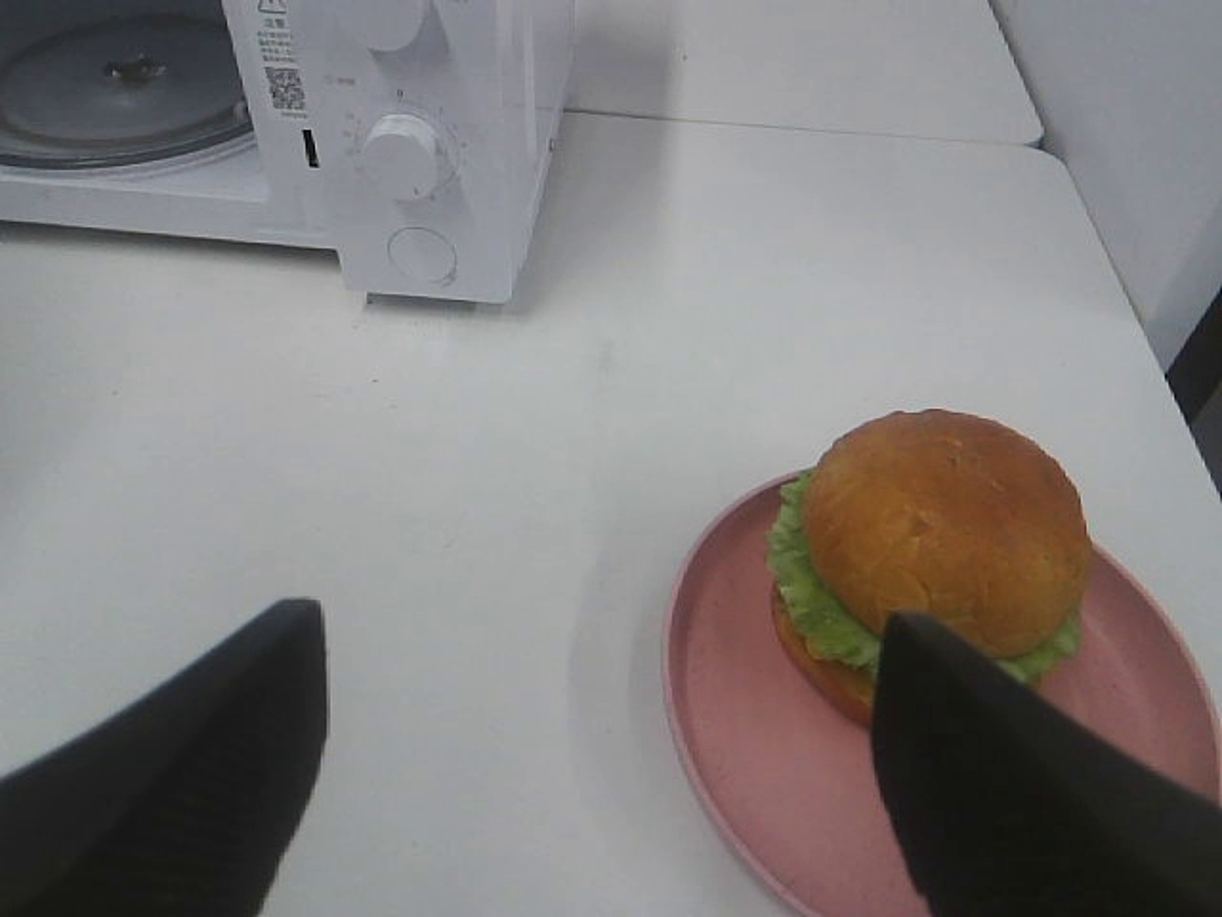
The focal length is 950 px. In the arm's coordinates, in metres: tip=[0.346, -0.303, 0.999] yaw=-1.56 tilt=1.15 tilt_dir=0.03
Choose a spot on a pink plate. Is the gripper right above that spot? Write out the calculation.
Pink plate: pixel (736, 746)
Spot straight below the gripper: below the image
Gap right in the image ≈ 0.045 m
Gap up in the image ≈ 0.104 m
Image right, in the arm's axes = (cos(yaw), sin(yaw)) = (cos(-1.56), sin(-1.56)) = (0.011, -1.000)
Image up, in the arm's axes = (-sin(yaw), cos(yaw)) = (1.000, 0.011)
Move = gap right · image right + gap up · image up = 0.045 · (0.011, -1.000) + 0.104 · (1.000, 0.011) = (0.104, -0.044) m
New position = tip + move = (0.346, -0.303) + (0.104, -0.044) = (0.450, -0.347) m
Distance to move = √(0.104² + (-0.044)²) = 0.113 m
Lined up (within 0.02 m)? 0.113 ≥ 0.02, so no
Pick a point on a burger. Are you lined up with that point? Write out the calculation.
Burger: pixel (930, 547)
Spot straight below the gripper: below the image
Gap right in the image ≈ 0.103 m
Gap up in the image ≈ 0.127 m
Image right, in the arm's axes = (cos(yaw), sin(yaw)) = (cos(-1.56), sin(-1.56)) = (0.011, -1.000)
Image up, in the arm's axes = (-sin(yaw), cos(yaw)) = (1.000, 0.011)
Move = gap right · image right + gap up · image up = 0.103 · (0.011, -1.000) + 0.127 · (1.000, 0.011) = (0.128, -0.102) m
New position = tip + move = (0.346, -0.303) + (0.128, -0.102) = (0.474, -0.405) m
Distance to move = √(0.128² + (-0.102)²) = 0.164 m
Lined up (within 0.02 m)? 0.164 ≥ 0.02, so no
